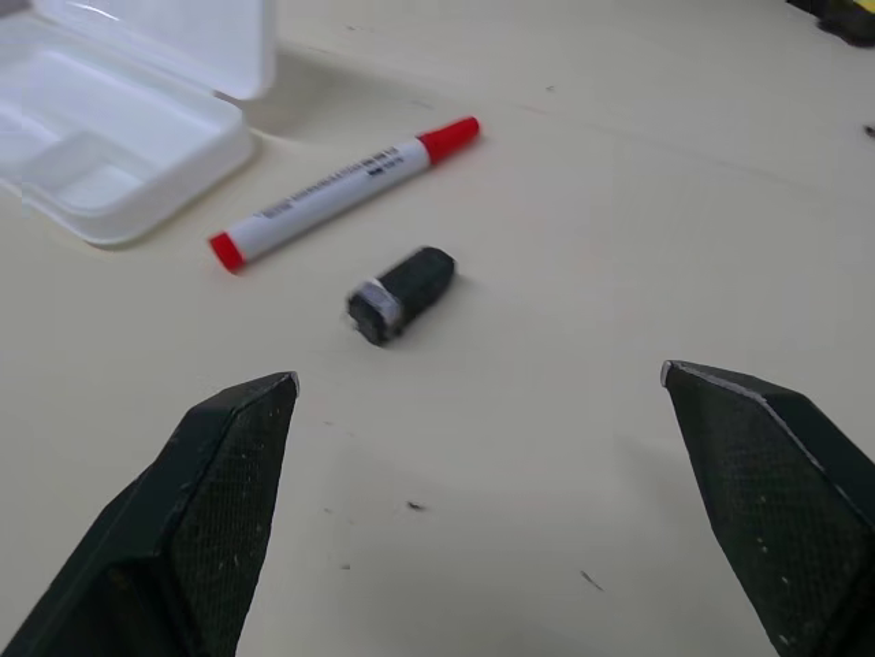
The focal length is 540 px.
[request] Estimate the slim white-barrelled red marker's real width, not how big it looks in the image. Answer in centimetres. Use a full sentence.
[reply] The slim white-barrelled red marker measures 1.5cm across.
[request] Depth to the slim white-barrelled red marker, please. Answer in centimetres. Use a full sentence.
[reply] Along the camera's viewing axis, the slim white-barrelled red marker is 20.4cm out.
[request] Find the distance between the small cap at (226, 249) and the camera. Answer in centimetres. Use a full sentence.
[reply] By my estimate, the small cap at (226, 249) is 19.6cm from the camera.
